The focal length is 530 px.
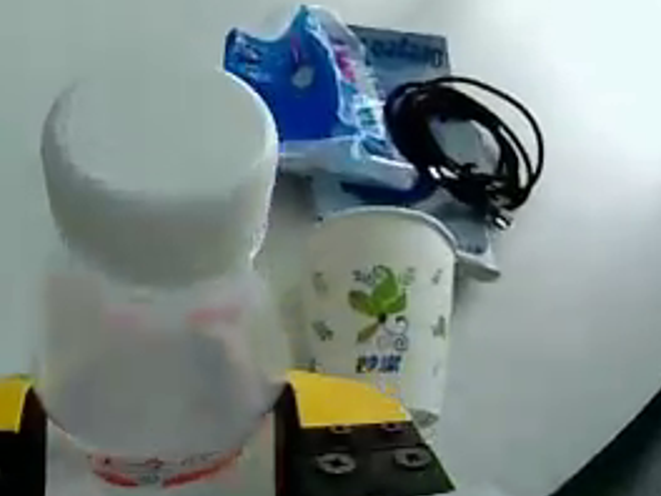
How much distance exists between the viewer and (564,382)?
0.886 feet

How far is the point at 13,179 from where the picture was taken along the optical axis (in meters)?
0.248

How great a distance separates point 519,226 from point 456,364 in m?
0.113

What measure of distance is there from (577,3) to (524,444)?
0.612 meters

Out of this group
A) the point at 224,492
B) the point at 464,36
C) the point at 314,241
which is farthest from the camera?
the point at 464,36

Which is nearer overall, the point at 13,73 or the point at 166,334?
the point at 166,334

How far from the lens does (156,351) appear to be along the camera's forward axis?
0.252 ft

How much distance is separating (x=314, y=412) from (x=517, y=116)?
0.364 meters

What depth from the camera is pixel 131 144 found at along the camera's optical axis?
59 mm

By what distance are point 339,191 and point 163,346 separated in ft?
0.713

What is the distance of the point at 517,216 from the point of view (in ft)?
1.093

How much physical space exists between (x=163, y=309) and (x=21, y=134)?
26.0cm

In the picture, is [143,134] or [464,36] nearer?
[143,134]

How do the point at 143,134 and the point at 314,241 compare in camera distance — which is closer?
the point at 143,134

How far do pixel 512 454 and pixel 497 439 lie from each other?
1.2cm

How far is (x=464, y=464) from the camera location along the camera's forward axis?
0.230 m

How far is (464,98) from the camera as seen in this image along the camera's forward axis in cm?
36.0

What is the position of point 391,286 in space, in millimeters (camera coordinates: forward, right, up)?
(202, 24, -15)

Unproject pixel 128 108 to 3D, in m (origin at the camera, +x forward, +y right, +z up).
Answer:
(0.062, -0.025, 0.018)

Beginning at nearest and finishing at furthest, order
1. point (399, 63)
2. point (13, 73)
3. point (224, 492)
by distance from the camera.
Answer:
point (224, 492) → point (13, 73) → point (399, 63)

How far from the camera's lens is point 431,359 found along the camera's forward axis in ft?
0.647

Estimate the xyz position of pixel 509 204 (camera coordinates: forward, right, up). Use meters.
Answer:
(0.315, 0.112, 0.022)

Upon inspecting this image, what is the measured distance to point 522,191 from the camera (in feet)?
1.050
